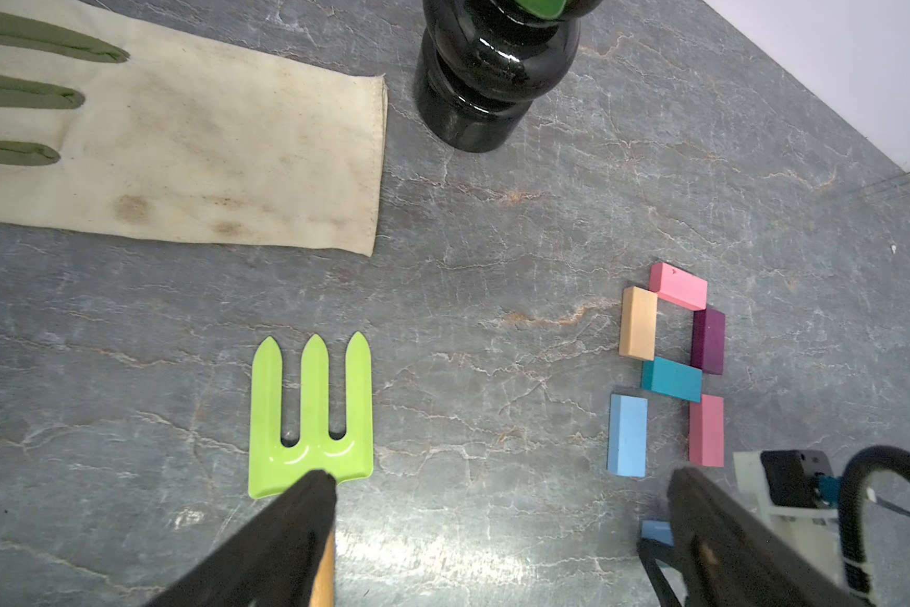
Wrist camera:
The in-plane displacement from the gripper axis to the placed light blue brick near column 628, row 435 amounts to 4 in to the right and 6 in down.
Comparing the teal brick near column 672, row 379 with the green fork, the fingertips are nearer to the green fork.
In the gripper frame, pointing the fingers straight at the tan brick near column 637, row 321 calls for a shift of 5 in to the right and 3 in down.
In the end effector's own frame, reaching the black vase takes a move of 0 in to the left, 4 in up and 7 in forward.
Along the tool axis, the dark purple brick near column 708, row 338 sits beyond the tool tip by 9 in.
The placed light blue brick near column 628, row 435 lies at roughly 12 in from the camera.
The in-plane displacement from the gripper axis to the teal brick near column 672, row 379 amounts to 7 in to the right and 5 in down.
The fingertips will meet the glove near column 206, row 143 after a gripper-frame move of 7 in to the left, 3 in up and 7 in forward.
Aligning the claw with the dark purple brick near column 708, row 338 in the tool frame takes 8 in to the right and 4 in down.
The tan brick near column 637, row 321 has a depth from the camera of 13 in.
